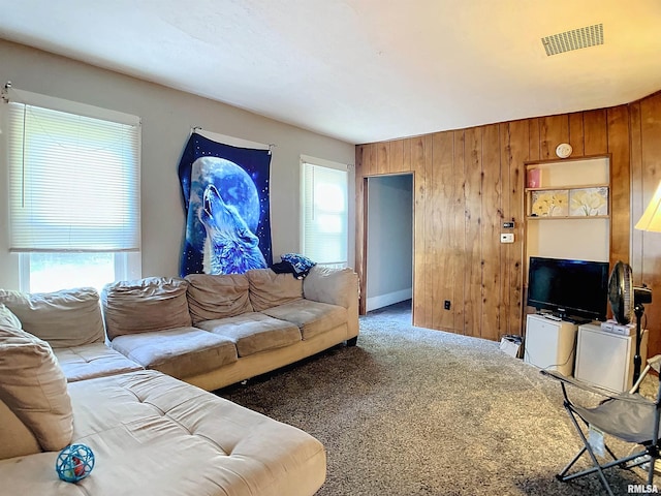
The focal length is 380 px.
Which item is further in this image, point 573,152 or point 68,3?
point 573,152

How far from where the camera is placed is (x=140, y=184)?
3229 millimetres

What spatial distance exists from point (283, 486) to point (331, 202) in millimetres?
4177

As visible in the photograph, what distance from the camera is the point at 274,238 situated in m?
4.43

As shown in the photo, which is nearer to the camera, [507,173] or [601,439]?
[601,439]

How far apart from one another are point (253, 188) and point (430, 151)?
2.34 m

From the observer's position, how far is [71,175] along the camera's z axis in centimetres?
282

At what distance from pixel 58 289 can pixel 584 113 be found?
16.4ft

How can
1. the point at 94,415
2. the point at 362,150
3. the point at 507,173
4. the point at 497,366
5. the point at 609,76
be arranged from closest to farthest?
the point at 94,415
the point at 609,76
the point at 497,366
the point at 507,173
the point at 362,150

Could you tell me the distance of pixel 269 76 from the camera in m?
3.11

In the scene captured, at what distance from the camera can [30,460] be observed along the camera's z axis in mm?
1231

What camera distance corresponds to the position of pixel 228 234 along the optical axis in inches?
151

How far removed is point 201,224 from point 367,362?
2.06 metres

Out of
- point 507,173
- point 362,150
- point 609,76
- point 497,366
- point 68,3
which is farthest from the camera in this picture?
point 362,150

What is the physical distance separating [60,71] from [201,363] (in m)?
2.36

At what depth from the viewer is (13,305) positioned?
2334mm

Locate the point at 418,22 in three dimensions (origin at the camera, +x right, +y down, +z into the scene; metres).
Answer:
(0.52, -1.34, 2.23)

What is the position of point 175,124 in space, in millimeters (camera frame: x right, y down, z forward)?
(-1429, -1135, 3459)

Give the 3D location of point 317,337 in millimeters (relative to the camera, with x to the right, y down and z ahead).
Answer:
(-124, 855, 3602)

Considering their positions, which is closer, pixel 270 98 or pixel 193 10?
pixel 193 10

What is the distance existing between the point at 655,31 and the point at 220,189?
3.51 meters

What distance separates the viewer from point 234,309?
11.6ft

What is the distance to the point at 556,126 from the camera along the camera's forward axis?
157 inches
